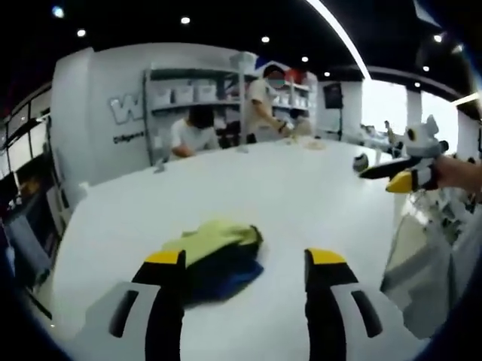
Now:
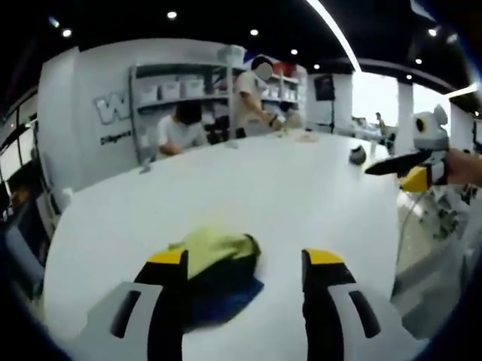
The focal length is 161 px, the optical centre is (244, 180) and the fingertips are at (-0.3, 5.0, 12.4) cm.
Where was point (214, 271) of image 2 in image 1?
[219, 255]
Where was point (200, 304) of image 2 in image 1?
[205, 281]
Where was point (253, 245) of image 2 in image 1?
[257, 235]
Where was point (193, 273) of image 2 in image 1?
[199, 257]
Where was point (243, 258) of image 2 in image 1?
[247, 245]
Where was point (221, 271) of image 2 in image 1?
[227, 255]
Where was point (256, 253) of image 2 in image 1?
[259, 241]
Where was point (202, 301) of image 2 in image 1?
[208, 278]
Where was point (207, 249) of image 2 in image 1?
[216, 235]
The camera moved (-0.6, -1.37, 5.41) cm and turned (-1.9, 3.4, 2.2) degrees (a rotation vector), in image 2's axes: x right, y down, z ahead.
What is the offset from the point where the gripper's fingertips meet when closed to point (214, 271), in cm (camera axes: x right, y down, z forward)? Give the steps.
Same point in image 1: (219, 255)
Lens distortion: too large to triangulate
Depth by eye ≈ 22.1 cm
Right of the camera ≈ -4.7 cm
Down from the camera ≈ 14.2 cm
Offset = (right, down, depth) - fingertips = (-4.7, 14.2, 22.1) - (-0.3, 5.0, 12.4) = (-4.4, 9.2, 9.7) cm
Between the fingers? no
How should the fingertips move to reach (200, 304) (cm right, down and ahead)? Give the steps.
Same point in image 1: (205, 281)
Lens distortion: too large to triangulate
Depth by eye ≈ 17.3 cm
Right of the camera ≈ -6.2 cm
Down from the camera ≈ 17.6 cm
Offset = (right, down, depth) - fingertips = (-6.2, 17.6, 17.3) - (-0.3, 5.0, 12.4) = (-5.9, 12.6, 4.9) cm
Between the fingers? no
